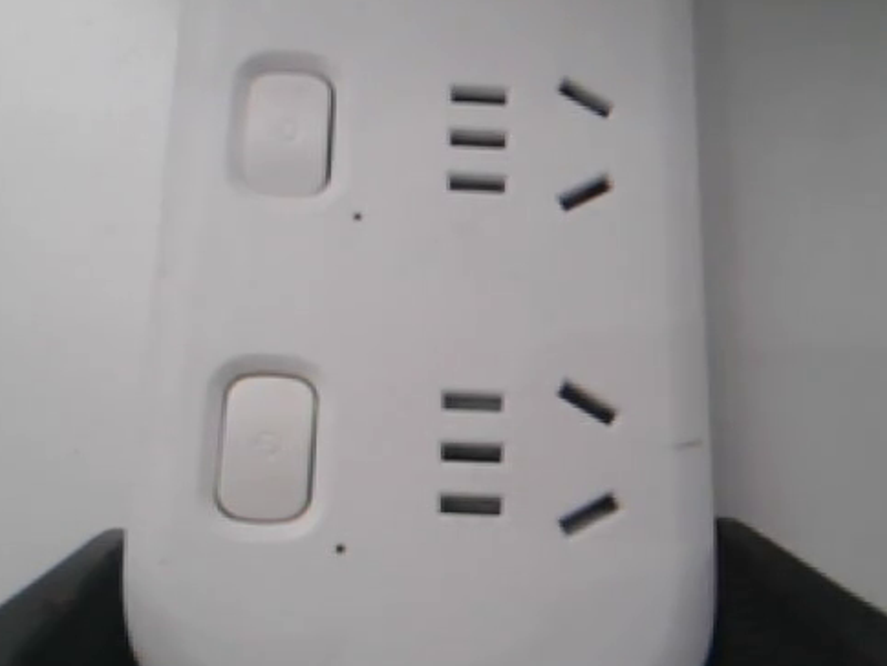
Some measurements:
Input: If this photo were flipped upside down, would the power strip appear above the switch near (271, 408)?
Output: yes
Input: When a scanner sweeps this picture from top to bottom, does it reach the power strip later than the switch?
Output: yes
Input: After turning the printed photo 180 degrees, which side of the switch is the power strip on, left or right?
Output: left
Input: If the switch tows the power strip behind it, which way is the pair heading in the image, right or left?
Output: left
